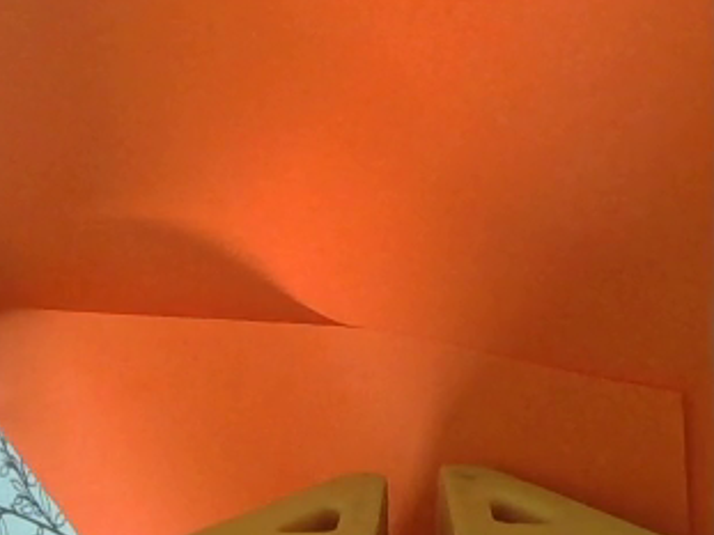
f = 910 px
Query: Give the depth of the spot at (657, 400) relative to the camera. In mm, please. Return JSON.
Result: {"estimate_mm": 80}
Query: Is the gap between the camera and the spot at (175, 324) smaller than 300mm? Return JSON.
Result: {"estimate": true}
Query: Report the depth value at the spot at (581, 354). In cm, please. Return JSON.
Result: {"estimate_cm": 8.4}
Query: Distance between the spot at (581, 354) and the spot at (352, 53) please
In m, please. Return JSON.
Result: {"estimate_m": 0.039}
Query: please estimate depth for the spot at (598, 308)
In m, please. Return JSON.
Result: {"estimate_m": 0.082}
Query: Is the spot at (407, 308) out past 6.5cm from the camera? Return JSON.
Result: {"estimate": true}
